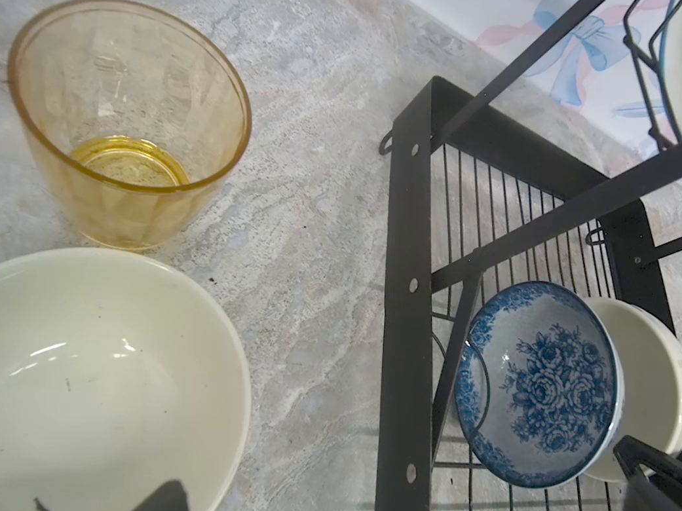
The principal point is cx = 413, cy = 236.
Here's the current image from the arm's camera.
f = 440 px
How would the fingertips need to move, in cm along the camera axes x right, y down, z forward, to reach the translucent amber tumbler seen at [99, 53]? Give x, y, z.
(-13.1, -13.1, 9.5)

